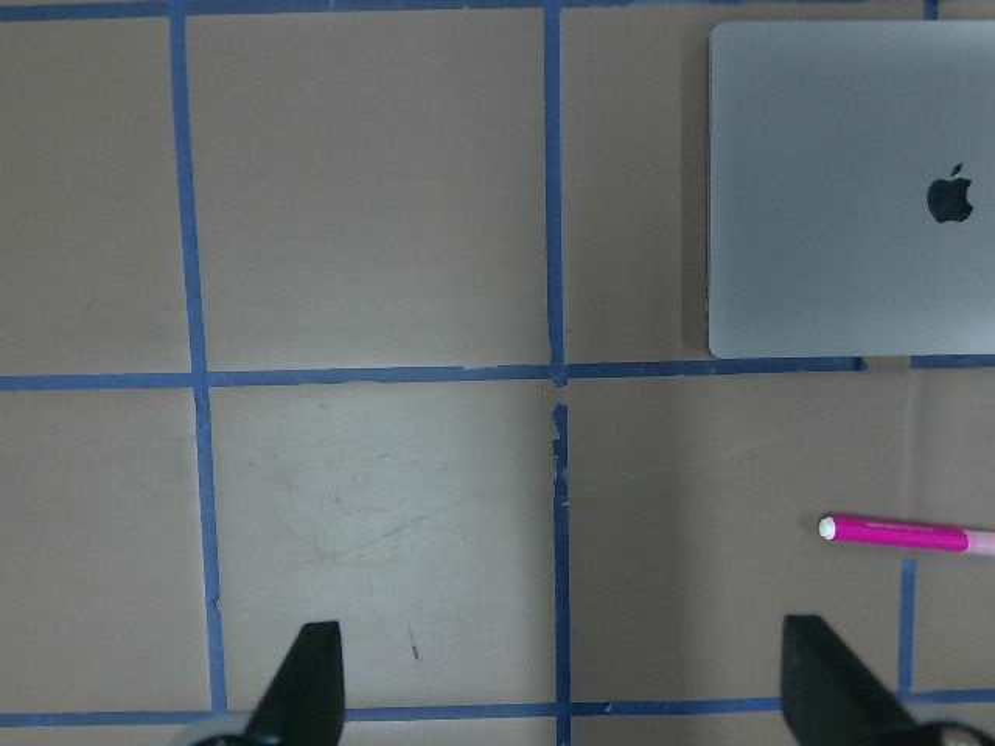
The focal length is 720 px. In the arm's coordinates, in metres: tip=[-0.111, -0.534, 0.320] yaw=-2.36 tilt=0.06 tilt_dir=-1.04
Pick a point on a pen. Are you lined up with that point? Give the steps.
Pen: at (855, 529)
Going straight down, the gripper lands at: (516, 435)
Gap right in the picture ≈ 0.228 m
Gap up in the picture ≈ -0.068 m
Picture right, in the arm's axes = (cos(yaw), sin(yaw)) = (cos(-2.36), sin(-2.36)) = (-0.710, -0.704)
Picture up, in the arm's axes = (-sin(yaw), cos(yaw)) = (0.704, -0.710)
Move = gap right * picture right + gap up * picture up = 0.228 * (-0.710, -0.704) + (-0.068) * (0.704, -0.710) = (-0.210, -0.112) m
Target = tip + move = (-0.111, -0.534) + (-0.210, -0.112) = (-0.321, -0.646) m
Distance to move = sqrt((-0.210)^2 + (-0.112)^2) = 0.238 m
Lined up (within 0.02 m)? 0.238 >= 0.02, so no
